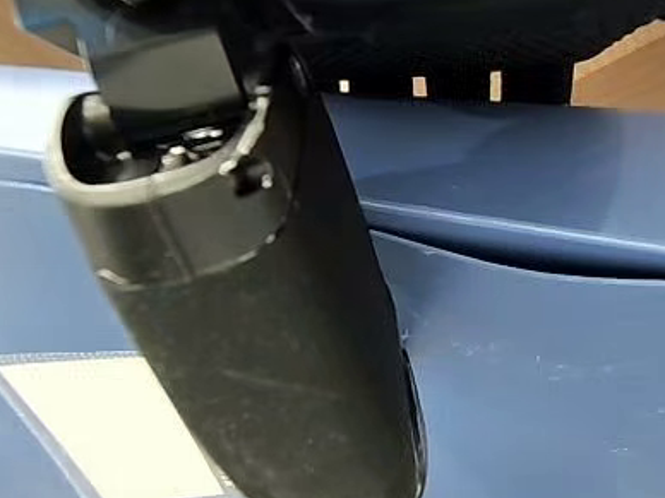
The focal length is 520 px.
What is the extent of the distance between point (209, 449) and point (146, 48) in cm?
5.6

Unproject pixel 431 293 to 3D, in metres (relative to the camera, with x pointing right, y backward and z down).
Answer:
(0.018, -0.095, 0.008)

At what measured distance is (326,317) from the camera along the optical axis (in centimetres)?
6.6

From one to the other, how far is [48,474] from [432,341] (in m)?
0.12

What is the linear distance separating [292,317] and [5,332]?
3.52 inches

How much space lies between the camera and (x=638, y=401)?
0.11 m

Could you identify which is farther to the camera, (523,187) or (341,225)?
(523,187)

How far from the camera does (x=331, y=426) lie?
2.99 inches

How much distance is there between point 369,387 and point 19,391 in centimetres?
10.3

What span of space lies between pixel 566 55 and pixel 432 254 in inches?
1.50

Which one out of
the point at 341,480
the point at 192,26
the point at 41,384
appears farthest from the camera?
the point at 41,384

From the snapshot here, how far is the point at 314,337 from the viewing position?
0.218ft

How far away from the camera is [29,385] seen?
13.7cm

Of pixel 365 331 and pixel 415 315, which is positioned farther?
pixel 415 315

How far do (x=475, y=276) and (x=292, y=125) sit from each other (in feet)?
0.16

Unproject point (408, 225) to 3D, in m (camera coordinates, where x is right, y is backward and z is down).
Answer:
(0.013, -0.088, -0.004)

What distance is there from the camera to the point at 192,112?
0.06 m

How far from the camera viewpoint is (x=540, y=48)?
0.227 feet

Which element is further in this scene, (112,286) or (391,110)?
(391,110)

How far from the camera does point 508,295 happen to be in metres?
0.09

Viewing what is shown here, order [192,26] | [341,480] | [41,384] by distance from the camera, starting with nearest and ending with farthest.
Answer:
[192,26], [341,480], [41,384]

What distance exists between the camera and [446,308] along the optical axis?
0.320 ft

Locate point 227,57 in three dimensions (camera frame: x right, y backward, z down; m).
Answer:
(-0.011, -0.056, -0.020)
